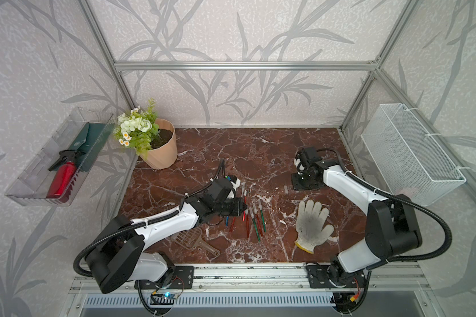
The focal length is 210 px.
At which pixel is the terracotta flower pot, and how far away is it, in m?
(163, 154), 0.918 m
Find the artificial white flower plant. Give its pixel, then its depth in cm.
(137, 129), 80.4 cm
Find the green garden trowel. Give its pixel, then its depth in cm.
(88, 142), 72.9 cm
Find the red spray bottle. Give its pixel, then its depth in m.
(64, 167), 0.619 m
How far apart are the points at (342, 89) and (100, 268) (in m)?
1.19
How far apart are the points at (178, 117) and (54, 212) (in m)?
0.71
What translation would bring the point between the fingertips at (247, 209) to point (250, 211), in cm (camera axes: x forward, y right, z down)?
7.9, 1.9, 3.5
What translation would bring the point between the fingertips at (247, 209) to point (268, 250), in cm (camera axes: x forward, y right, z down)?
-1.2, 8.0, 15.4
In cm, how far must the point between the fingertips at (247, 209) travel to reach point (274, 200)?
17.5
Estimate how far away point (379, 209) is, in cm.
45.2
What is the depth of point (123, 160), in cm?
108.7
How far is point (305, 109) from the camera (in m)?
1.19
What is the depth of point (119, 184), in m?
1.04
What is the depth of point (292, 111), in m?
1.20
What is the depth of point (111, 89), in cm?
98.1
